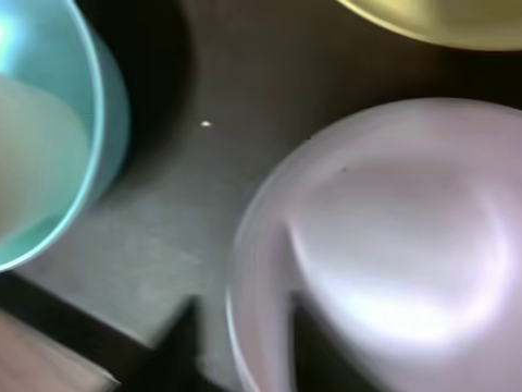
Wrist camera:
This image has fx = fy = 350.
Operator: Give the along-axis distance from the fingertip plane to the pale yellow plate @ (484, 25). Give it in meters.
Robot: 0.075 meters.
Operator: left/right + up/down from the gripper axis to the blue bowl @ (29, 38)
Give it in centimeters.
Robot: Left by 9.4 centimeters; up by 7.0 centimeters.
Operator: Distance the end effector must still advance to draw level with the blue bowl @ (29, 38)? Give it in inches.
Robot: 3.9 inches.
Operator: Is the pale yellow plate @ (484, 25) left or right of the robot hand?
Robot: Right.
